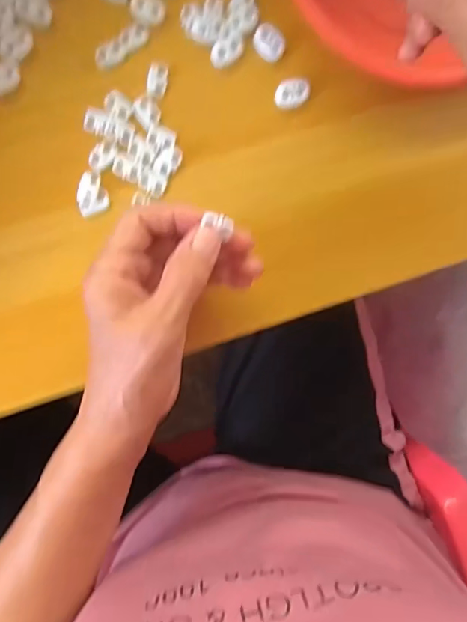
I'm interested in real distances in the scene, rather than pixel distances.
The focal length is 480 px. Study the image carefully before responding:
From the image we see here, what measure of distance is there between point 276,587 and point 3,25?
0.362 metres

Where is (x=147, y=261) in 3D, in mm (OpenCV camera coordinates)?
(-50, -28, 273)

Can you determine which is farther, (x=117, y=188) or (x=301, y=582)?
(x=117, y=188)

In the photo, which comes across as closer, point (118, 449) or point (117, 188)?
point (118, 449)

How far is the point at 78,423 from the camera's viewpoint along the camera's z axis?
26.9 cm

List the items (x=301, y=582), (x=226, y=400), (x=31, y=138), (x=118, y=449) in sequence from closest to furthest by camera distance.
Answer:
(x=301, y=582) < (x=118, y=449) < (x=31, y=138) < (x=226, y=400)

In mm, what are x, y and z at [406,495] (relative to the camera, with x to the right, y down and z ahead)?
(155, 167, 427)

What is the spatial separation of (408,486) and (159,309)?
0.317 m

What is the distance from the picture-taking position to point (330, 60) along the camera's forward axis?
321 millimetres

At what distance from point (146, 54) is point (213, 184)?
9.3 cm

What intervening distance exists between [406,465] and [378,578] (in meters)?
0.224

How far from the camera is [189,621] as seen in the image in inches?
8.88

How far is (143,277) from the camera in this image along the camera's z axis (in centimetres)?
27.3

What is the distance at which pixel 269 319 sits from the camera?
1.113ft

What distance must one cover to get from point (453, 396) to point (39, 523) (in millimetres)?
420

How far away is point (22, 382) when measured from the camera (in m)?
0.320

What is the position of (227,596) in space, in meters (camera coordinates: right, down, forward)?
(-0.003, 0.144, 0.237)

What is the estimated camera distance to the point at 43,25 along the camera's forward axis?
0.304 metres

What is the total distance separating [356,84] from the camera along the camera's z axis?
0.320 m

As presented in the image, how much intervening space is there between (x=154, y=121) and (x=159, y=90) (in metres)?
0.020

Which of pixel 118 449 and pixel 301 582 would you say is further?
pixel 118 449

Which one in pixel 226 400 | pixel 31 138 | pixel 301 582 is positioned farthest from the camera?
pixel 226 400

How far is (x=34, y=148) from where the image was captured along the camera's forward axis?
0.314m
